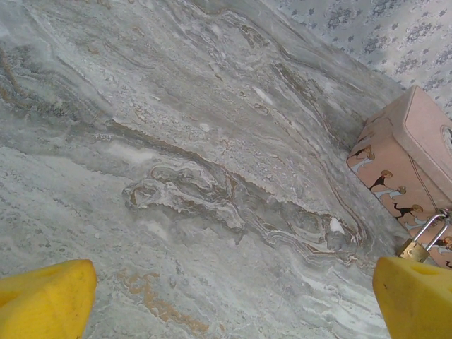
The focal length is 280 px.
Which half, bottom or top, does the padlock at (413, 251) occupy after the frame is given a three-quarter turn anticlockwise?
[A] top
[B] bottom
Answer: B
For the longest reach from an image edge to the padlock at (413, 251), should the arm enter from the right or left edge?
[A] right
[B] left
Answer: B
